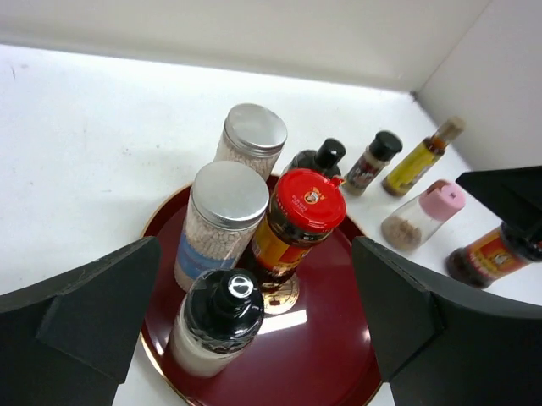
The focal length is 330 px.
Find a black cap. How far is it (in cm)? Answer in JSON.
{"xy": [386, 145], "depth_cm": 44.7}
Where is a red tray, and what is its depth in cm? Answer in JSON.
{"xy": [317, 359], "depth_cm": 34.5}
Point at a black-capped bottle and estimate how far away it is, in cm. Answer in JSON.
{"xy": [218, 319], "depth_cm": 22.1}
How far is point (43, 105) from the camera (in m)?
0.428
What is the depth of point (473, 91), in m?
0.741
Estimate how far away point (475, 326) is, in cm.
6.1
